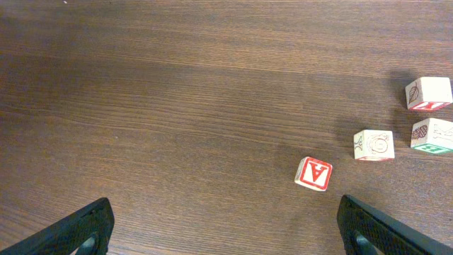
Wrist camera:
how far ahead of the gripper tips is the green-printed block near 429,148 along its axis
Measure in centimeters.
15.6 cm

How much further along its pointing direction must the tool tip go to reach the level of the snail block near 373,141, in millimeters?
155 mm

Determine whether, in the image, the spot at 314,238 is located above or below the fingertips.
below

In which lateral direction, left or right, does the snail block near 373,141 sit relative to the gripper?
right

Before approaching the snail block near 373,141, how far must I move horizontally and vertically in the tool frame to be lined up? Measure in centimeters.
16.7 cm right; 5.5 cm down

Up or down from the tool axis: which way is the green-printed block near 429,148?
down

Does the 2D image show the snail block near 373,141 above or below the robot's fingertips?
above

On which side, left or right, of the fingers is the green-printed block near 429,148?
right

